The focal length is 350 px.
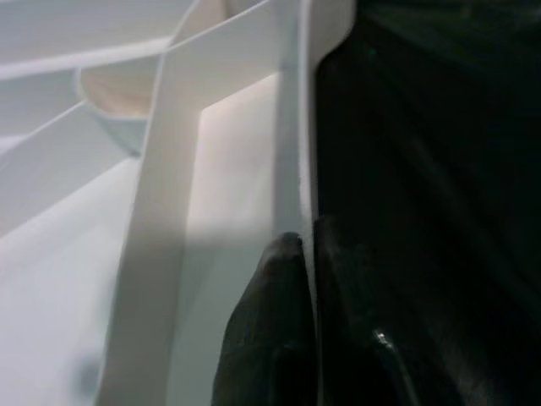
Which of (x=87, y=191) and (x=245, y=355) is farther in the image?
(x=87, y=191)

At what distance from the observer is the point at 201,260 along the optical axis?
13.8 cm

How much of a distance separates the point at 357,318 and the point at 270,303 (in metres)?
0.016

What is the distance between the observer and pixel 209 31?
0.163 metres

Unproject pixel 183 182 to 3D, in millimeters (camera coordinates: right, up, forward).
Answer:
(-41, 10, 155)

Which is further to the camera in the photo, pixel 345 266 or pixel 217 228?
pixel 217 228

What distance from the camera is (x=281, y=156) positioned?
0.490 feet

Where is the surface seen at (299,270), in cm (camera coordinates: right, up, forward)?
(0.5, -1.4, 7.1)

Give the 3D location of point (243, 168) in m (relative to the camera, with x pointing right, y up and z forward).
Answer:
(-0.014, 0.016, 0.155)

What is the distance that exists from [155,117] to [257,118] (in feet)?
0.152

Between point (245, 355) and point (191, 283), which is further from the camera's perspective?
point (191, 283)

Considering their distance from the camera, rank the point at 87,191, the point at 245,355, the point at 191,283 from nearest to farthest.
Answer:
1. the point at 245,355
2. the point at 191,283
3. the point at 87,191

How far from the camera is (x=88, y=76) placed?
16.9 centimetres

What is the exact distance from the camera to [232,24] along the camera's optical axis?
0.158m

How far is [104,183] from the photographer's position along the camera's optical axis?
0.178 meters

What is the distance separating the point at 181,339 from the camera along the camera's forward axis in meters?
0.129

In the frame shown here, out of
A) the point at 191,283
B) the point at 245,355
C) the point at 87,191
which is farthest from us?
the point at 87,191

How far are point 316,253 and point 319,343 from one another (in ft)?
0.064

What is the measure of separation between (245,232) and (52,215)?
0.124m

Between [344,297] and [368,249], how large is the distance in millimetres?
14

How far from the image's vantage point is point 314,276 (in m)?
0.078

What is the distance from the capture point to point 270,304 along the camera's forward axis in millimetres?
65

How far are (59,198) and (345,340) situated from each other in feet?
0.603
